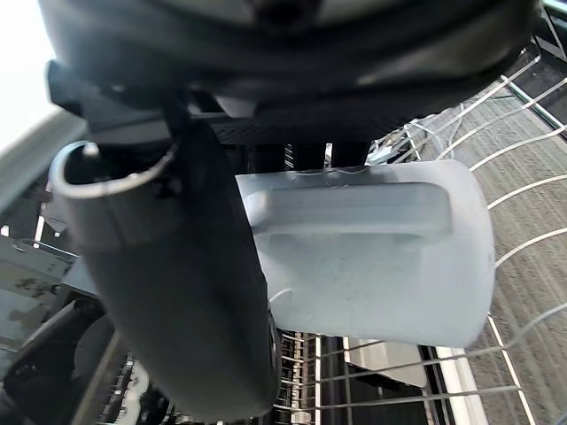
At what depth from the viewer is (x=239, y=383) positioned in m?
0.07

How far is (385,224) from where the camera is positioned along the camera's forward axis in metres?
0.07

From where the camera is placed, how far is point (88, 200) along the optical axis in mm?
43

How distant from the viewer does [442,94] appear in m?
0.06

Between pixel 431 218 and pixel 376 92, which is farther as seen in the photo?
pixel 431 218

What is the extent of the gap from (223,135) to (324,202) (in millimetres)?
37

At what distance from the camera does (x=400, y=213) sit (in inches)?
2.96

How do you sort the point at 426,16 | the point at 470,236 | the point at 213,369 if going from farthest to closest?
the point at 470,236, the point at 213,369, the point at 426,16

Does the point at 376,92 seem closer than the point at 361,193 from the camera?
Yes

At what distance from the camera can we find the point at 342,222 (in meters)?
0.08

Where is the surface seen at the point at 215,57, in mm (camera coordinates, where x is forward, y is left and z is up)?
(45, 12, 27)

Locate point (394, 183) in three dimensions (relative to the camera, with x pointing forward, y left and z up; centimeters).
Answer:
(7.9, -3.1, 1.0)

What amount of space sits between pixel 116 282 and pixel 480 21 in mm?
78

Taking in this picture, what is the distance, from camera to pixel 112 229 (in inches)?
1.81

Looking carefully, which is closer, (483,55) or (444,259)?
(483,55)

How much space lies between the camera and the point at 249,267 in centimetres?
6.5

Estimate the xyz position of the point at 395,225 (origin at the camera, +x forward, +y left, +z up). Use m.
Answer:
(0.075, -0.030, -0.002)

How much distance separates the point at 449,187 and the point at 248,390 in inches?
3.39

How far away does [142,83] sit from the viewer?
4.8cm

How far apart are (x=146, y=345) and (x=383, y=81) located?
72mm

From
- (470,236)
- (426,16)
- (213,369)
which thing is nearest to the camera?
(426,16)

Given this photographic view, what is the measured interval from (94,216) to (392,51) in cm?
5.8

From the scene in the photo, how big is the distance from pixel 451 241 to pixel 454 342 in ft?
0.11
